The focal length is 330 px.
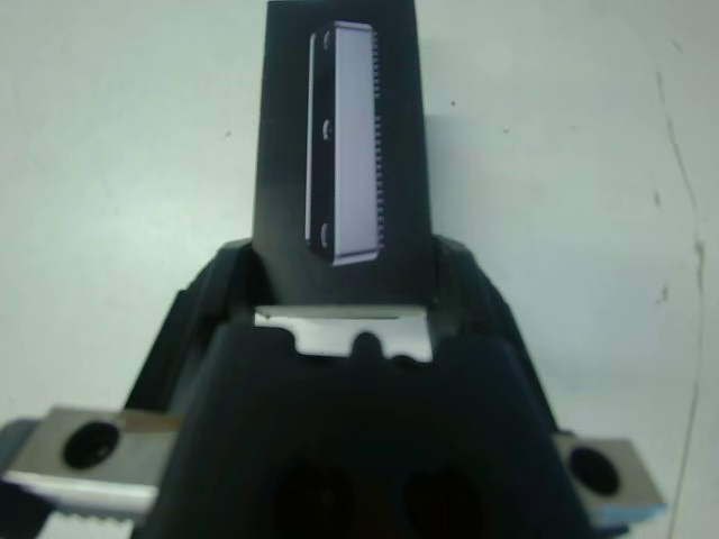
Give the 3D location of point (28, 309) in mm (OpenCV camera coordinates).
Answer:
(-155, 19, 162)

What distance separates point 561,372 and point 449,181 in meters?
0.109

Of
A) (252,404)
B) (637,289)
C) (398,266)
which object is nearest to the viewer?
(252,404)

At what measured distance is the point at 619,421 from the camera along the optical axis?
15.7 centimetres

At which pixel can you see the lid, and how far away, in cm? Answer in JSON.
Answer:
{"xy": [344, 147], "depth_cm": 10.4}

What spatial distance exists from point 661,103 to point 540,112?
0.070 m

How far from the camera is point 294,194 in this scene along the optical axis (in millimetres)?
103

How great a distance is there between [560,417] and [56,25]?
33.7cm

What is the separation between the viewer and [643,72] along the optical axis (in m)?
0.178

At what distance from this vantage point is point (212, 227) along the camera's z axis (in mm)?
168

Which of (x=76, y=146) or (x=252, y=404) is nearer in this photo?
(x=252, y=404)

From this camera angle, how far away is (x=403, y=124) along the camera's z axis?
0.106 metres

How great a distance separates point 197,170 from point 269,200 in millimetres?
89

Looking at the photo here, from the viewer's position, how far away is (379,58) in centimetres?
11.0

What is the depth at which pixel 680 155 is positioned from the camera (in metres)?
0.172

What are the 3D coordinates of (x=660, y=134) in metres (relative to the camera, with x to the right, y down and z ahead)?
(0.173, -0.074, 0.174)

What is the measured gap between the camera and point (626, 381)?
0.159m

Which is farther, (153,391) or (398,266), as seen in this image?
(398,266)
